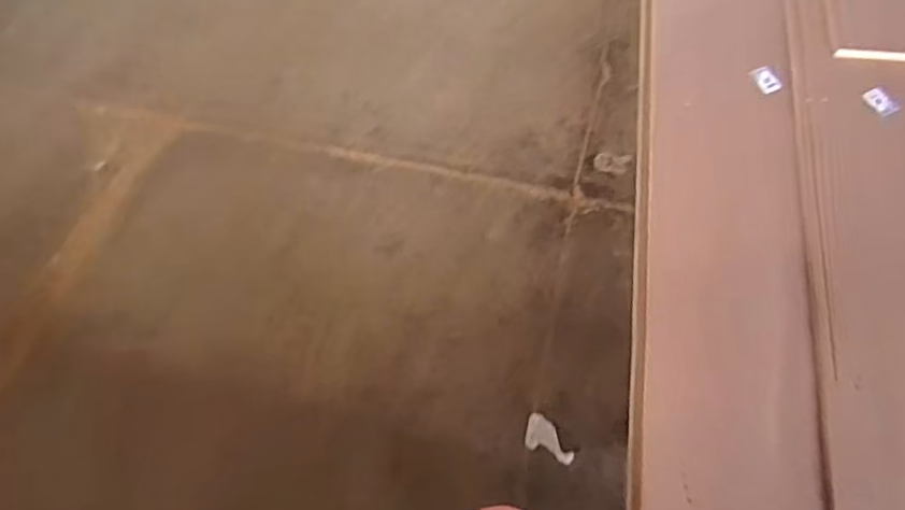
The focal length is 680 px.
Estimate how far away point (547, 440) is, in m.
1.592
